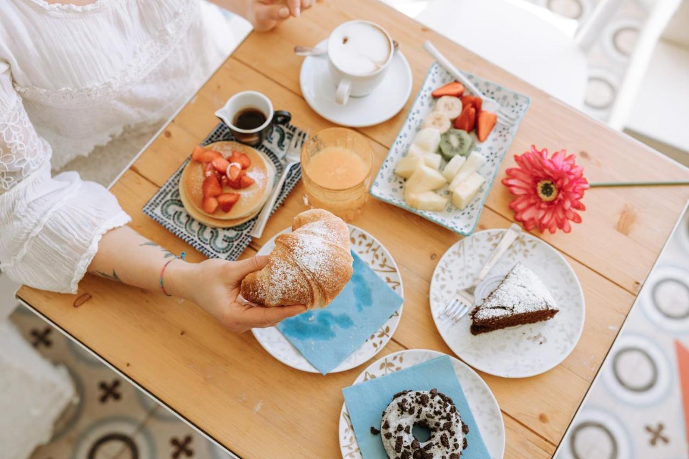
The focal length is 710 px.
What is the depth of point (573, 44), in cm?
121.5
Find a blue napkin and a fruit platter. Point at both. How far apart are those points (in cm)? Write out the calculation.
Blue napkin: at (342, 319), depth ≈ 86.9 cm
Fruit platter: at (448, 152), depth ≈ 94.3 cm
Gap in the image plane ≈ 25.6 cm
Depth gap = 94.3 - 86.9 = 7.4 cm
Total distance = √(gap in the image plane² + depth gap²) = √(25.6² + 7.4²) = 26.6 cm
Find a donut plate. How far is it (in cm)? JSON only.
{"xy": [469, 387], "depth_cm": 84.6}
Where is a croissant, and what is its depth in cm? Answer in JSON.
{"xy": [304, 264], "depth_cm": 76.0}
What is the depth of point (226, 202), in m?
0.890
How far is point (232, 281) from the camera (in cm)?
81.5
